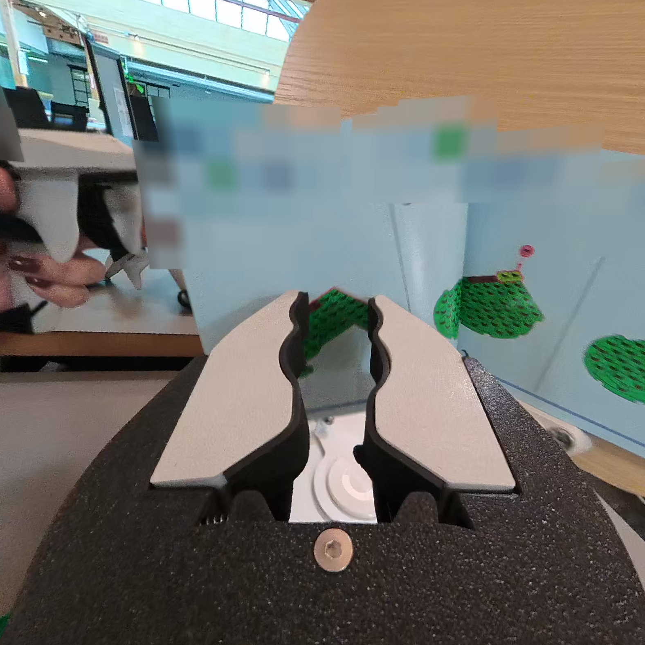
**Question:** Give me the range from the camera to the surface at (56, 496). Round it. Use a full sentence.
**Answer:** The camera sees the surface at (56, 496) at a depth of 26 cm.

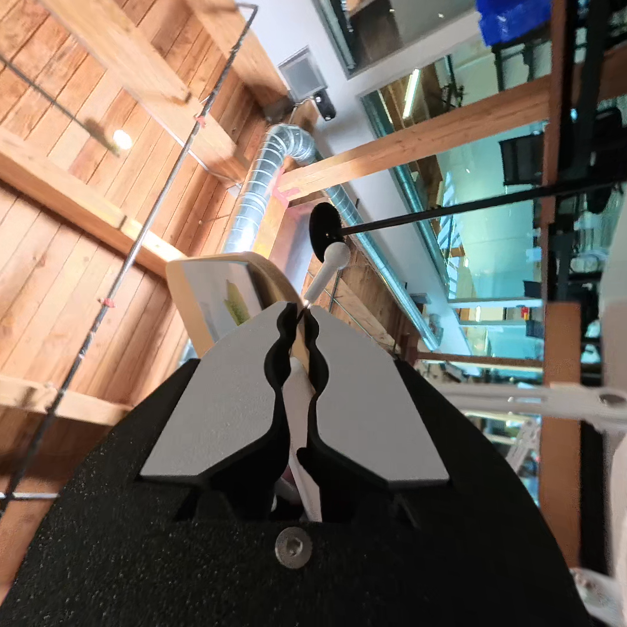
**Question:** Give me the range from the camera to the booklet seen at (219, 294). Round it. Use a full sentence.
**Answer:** The camera sees the booklet seen at (219, 294) at a depth of 22 cm.

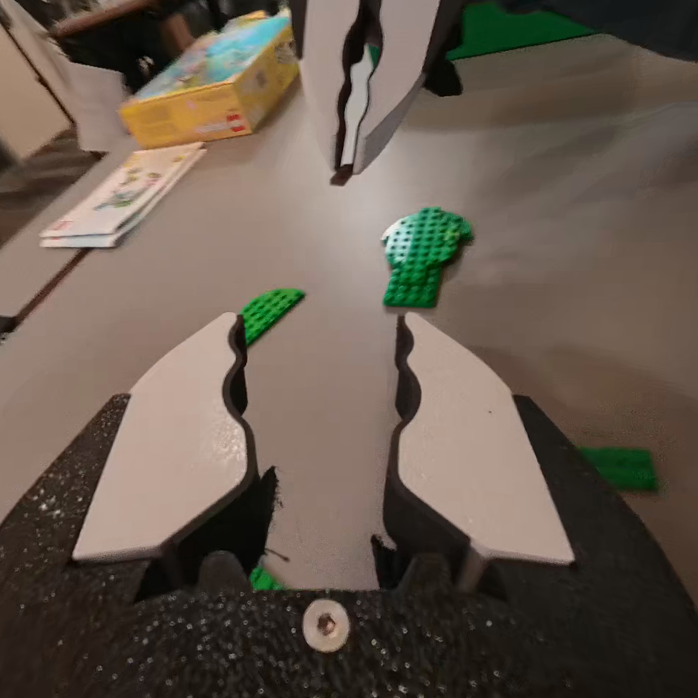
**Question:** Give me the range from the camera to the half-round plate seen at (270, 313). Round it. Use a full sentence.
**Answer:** The camera sees the half-round plate seen at (270, 313) at a depth of 28 cm.

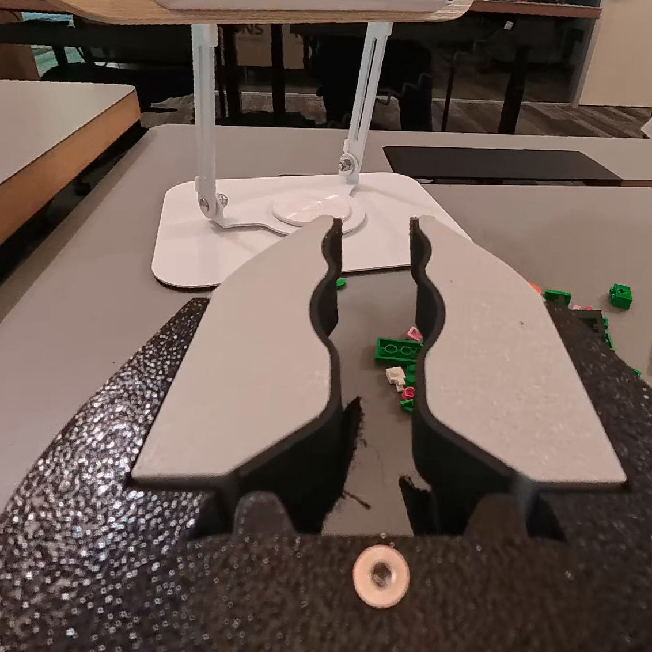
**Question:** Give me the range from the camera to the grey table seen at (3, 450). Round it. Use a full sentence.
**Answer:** The camera sees the grey table seen at (3, 450) at a depth of 21 cm.

